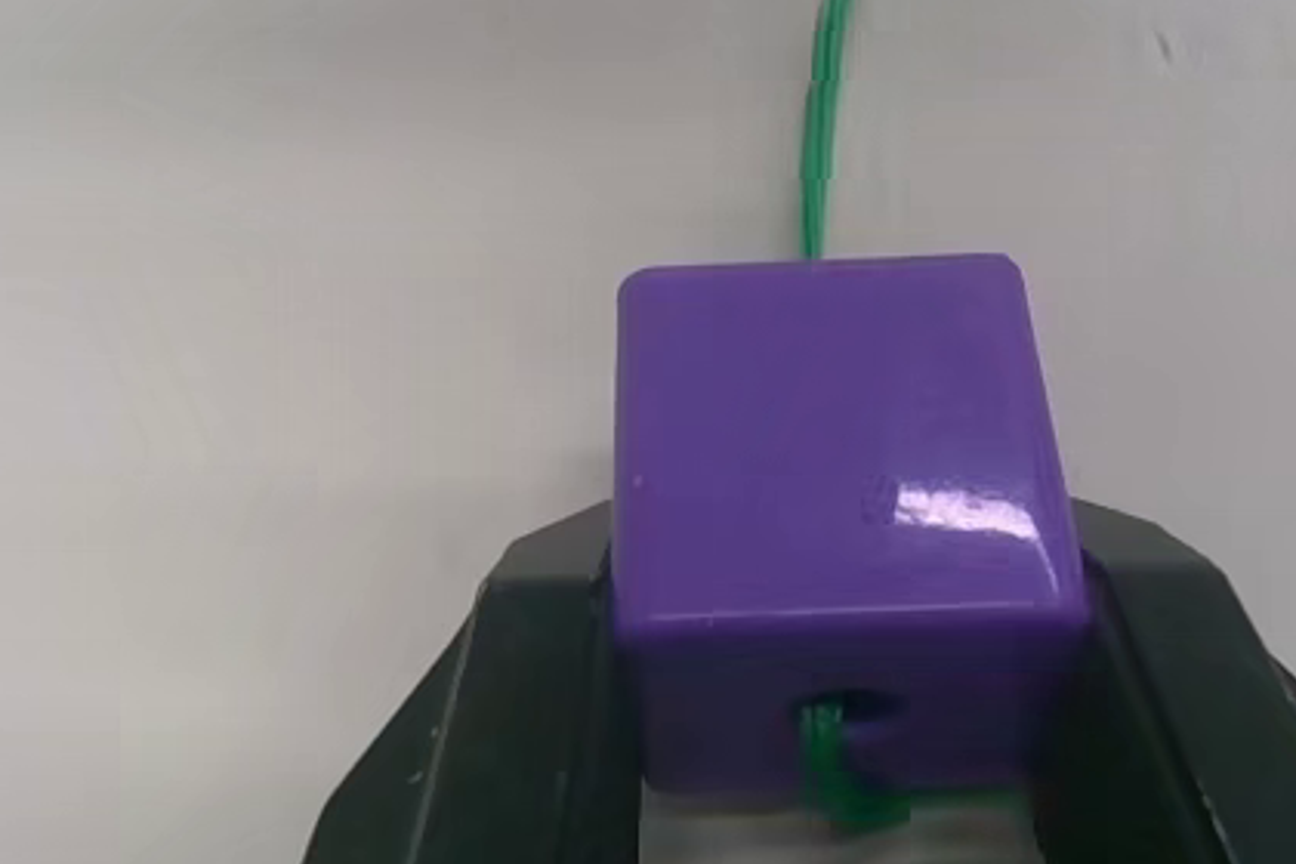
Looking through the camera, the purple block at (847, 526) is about 3 inches away.
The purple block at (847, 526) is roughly 1 inch across.
